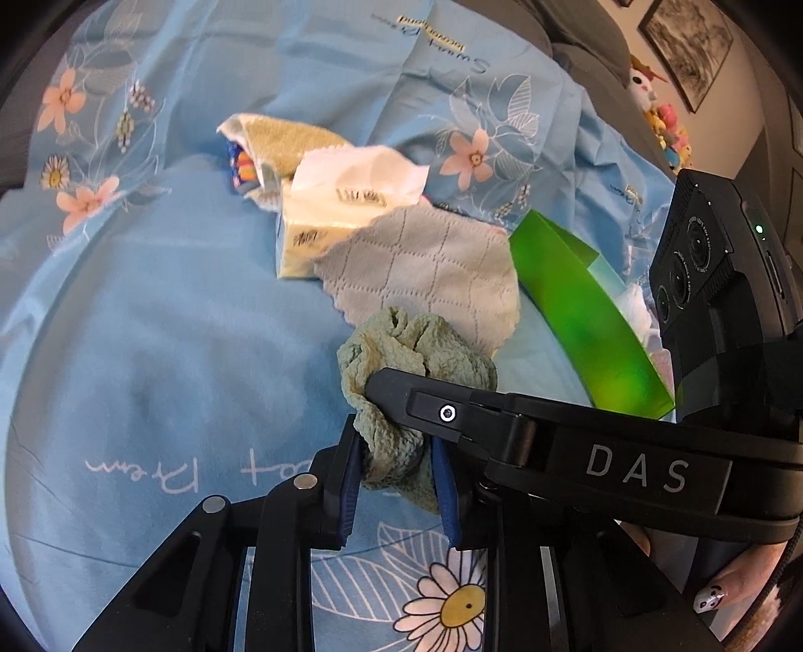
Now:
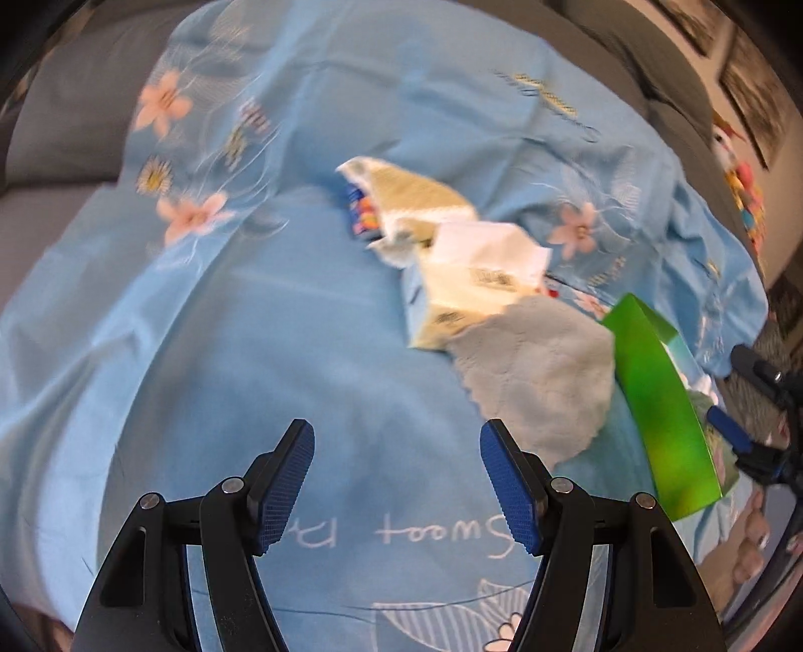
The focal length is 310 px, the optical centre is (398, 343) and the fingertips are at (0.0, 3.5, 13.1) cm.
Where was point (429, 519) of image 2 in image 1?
[302, 453]
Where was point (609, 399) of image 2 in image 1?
[516, 310]
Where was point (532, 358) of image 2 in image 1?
[410, 269]
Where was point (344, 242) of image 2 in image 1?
[224, 197]
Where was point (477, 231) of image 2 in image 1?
[344, 156]
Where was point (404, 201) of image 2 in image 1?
[280, 148]
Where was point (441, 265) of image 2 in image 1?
[304, 190]
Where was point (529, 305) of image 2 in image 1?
[400, 214]
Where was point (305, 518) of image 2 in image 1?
[167, 461]
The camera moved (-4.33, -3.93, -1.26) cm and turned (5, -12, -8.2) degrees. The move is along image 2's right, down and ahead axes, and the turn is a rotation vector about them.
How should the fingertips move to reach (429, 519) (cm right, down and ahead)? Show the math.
Match in image 1: (302, 453)
Lens distortion: too large to triangulate
Estimated depth ≈ 15.6 cm
Right of the camera ≈ 1.8 cm
Down from the camera ≈ 10.1 cm
Offset = (right, down, depth) − fingertips = (1.8, 10.1, 15.6) − (0.0, 3.5, 13.1) = (1.8, 6.6, 2.5) cm
Would the fingertips close on that exact spot? no
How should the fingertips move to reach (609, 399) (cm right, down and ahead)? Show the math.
Match in image 1: (516, 310)
Lens distortion: too large to triangulate
Estimated depth ≈ 22.7 cm
Right of the camera ≈ 18.9 cm
Down from the camera ≈ 5.0 cm
Offset = (right, down, depth) − fingertips = (18.9, 5.0, 22.7) − (0.0, 3.5, 13.1) = (18.9, 1.5, 9.6) cm
Would the fingertips close on that exact spot? no
